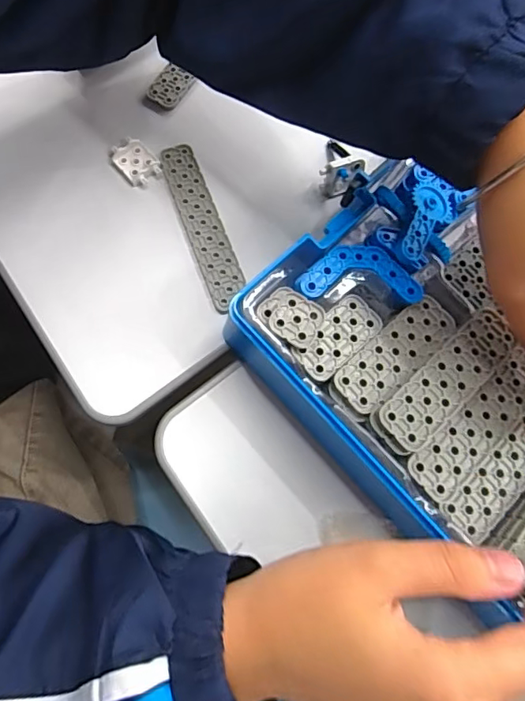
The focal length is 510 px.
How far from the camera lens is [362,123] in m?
0.236

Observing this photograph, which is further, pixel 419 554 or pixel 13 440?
pixel 13 440

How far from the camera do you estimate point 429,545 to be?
253 millimetres

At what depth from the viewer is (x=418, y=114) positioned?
0.708 feet

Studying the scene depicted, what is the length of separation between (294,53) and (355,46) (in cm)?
3.2

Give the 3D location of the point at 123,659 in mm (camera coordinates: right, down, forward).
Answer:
(-63, 129, 243)

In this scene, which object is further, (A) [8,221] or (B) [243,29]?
(A) [8,221]

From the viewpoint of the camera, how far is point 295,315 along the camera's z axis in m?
0.274

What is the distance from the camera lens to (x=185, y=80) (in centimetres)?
35.2

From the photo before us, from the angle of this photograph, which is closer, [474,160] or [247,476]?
[474,160]

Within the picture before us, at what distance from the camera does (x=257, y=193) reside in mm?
353

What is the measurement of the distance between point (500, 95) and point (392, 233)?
105 millimetres

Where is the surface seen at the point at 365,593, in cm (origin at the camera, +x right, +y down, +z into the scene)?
(3.9, 9.5, 24.3)

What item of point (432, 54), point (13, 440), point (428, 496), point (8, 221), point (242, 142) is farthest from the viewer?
point (13, 440)

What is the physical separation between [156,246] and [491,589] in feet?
0.805

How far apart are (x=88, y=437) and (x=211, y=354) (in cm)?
23.6

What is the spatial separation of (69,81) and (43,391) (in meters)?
0.284

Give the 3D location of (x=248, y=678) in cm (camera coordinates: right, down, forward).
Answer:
(-1.0, 13.5, 25.0)

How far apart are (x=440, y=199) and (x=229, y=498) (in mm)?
212

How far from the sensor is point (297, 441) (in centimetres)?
33.4

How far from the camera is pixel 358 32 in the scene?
20.9 centimetres

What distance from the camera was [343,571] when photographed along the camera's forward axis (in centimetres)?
25.0

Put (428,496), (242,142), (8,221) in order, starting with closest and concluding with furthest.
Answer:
(428,496) < (8,221) < (242,142)
